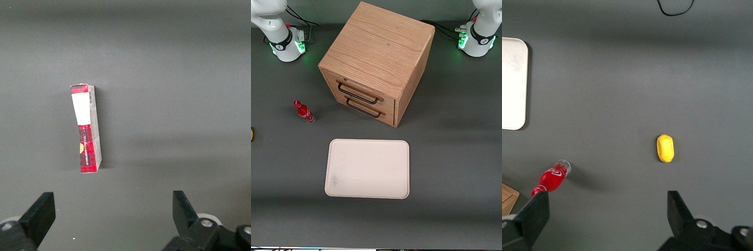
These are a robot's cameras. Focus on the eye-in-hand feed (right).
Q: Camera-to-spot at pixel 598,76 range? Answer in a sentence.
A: The distance from the camera to the spot at pixel 598,76 is 588 mm.
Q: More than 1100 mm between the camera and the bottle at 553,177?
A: No.
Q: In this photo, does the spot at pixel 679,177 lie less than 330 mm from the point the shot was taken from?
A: No.
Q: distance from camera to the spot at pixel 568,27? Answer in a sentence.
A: From where the picture was taken, the spot at pixel 568,27 is about 570 mm away.
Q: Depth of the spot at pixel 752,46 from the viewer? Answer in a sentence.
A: The depth at the spot at pixel 752,46 is 594 mm.
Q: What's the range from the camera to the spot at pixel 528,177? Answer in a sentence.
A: Seen from the camera, the spot at pixel 528,177 lies at a depth of 618 mm.
